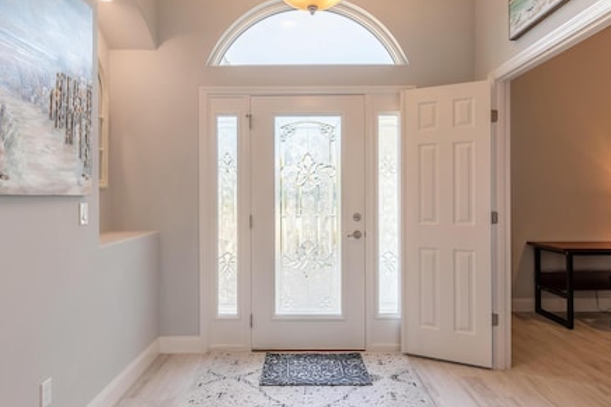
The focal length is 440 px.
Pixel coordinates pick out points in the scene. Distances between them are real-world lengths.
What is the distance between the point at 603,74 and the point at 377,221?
10.5ft

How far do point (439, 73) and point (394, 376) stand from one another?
90.4 inches

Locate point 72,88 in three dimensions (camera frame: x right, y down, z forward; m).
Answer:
(-1.12, -0.55, 2.07)

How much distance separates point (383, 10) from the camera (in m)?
3.37

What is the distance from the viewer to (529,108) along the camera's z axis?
181 inches

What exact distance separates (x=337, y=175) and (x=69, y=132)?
1.94 metres

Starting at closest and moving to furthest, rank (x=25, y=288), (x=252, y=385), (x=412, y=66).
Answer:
(x=25, y=288)
(x=252, y=385)
(x=412, y=66)

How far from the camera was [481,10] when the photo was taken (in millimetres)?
3263

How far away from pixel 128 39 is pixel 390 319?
2.95 m

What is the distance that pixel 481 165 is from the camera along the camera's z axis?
10.1 feet

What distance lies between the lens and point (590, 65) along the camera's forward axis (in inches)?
179

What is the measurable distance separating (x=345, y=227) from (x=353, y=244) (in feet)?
0.49

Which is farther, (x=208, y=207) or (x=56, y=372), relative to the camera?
(x=208, y=207)

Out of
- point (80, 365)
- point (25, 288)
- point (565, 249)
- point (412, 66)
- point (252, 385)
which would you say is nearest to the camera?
point (25, 288)

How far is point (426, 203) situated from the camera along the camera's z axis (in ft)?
10.8

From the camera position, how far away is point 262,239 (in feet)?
11.3

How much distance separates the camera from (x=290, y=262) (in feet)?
11.4

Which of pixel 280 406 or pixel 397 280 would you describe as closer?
pixel 280 406

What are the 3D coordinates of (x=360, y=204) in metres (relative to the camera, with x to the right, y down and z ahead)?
(0.44, 0.01, 3.42)

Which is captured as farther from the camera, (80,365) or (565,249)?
(565,249)

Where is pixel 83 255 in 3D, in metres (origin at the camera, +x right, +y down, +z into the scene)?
(-1.15, 0.27, 2.27)

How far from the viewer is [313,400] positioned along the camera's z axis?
265 centimetres

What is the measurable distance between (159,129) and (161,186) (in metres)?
0.45
